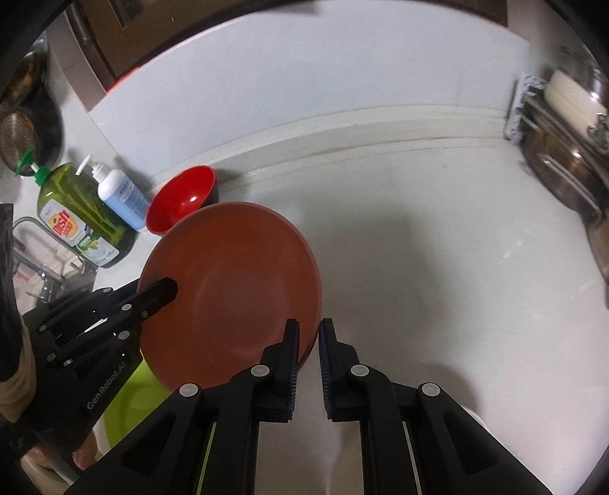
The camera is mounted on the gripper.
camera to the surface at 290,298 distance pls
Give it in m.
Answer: 0.132 m.
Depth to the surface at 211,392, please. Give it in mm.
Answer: 65 mm.
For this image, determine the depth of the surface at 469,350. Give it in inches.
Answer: 6.2 in.
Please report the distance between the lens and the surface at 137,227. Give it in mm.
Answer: 304 mm.
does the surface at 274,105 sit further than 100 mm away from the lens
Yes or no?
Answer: Yes.
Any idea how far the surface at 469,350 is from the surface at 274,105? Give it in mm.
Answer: 341 mm.
